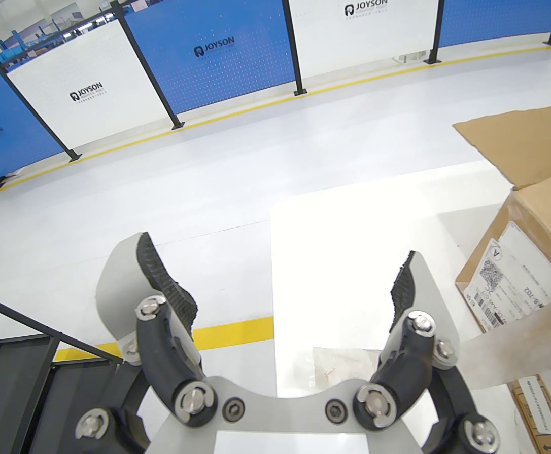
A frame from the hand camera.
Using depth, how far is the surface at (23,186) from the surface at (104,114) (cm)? ~133 cm
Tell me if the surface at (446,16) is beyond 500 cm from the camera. no
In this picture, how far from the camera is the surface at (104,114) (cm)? ~267 cm
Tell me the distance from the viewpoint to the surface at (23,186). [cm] ~276 cm
